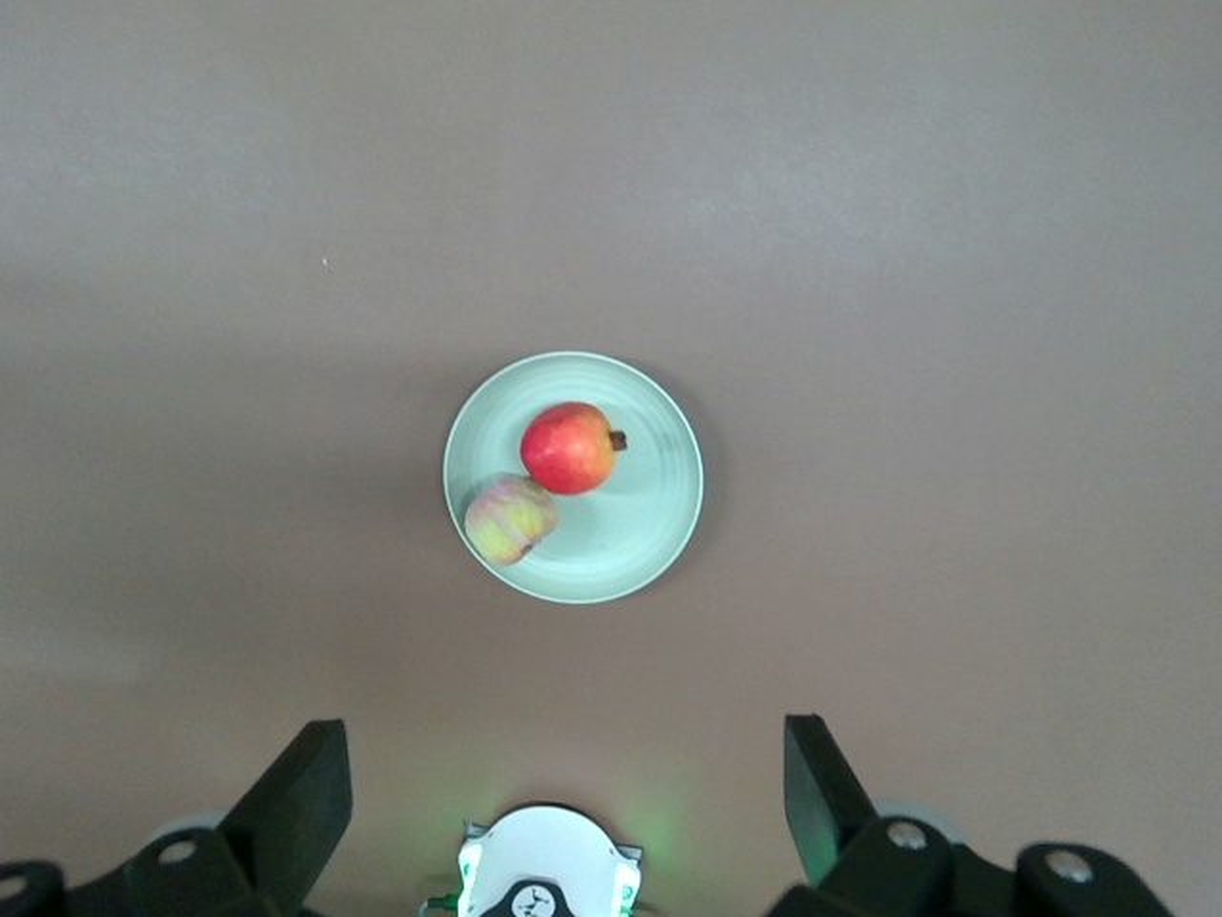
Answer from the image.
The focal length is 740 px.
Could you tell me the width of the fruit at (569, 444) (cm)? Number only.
7.3

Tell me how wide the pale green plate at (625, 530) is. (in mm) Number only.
225

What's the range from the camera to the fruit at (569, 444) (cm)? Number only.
56.4

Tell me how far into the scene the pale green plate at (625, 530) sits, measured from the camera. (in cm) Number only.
65.9

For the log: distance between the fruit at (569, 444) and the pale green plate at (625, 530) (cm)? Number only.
12.8

